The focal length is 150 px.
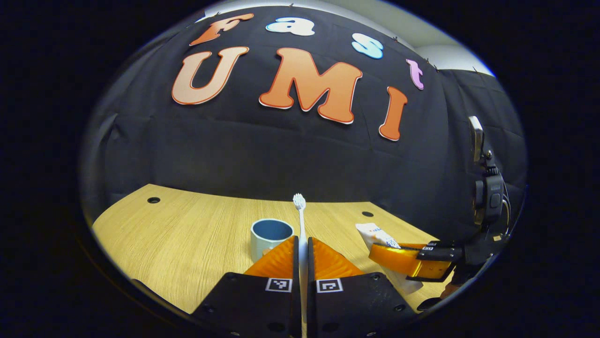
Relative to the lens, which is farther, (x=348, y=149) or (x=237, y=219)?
(x=348, y=149)

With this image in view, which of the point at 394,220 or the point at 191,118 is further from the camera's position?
the point at 394,220

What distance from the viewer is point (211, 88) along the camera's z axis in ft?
1.36

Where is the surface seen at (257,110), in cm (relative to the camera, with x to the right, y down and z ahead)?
(-15.4, -25.5, 49.1)

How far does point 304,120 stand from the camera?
54.4 centimetres

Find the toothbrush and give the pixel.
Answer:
(301,206)

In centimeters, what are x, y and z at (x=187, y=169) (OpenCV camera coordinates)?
(-45.5, -1.1, 48.9)

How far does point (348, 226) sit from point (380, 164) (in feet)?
1.36

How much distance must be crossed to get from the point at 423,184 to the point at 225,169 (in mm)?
1292

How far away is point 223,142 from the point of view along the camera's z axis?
0.50 metres

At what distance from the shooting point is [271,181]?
592mm

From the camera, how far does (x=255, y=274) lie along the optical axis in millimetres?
71

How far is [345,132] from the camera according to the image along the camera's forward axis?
0.60m

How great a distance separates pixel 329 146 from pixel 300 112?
0.20 meters

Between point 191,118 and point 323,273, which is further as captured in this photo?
point 191,118

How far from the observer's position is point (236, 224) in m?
0.40

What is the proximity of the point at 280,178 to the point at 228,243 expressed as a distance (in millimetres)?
355

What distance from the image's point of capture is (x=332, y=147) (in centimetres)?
60.8
